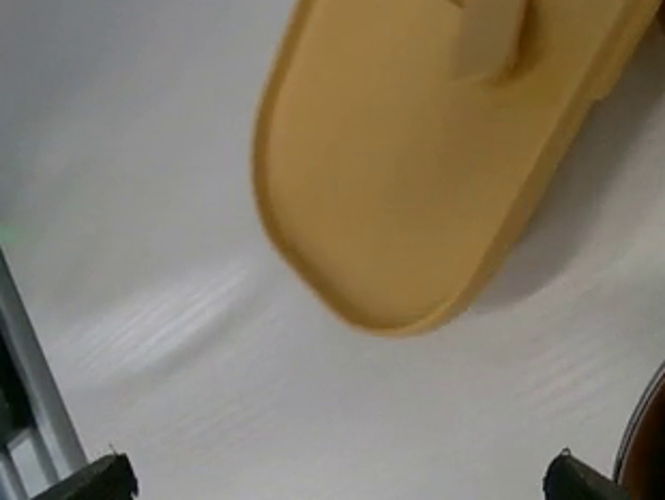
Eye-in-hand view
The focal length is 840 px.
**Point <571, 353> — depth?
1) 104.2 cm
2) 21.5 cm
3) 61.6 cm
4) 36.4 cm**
2)

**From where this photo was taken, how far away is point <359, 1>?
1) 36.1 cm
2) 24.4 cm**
2)

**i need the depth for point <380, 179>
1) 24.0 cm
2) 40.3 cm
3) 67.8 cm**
1)

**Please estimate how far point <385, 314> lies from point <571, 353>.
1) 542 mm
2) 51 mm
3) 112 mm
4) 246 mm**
2)

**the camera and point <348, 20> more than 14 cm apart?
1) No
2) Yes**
2)

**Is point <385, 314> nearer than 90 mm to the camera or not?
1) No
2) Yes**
1)

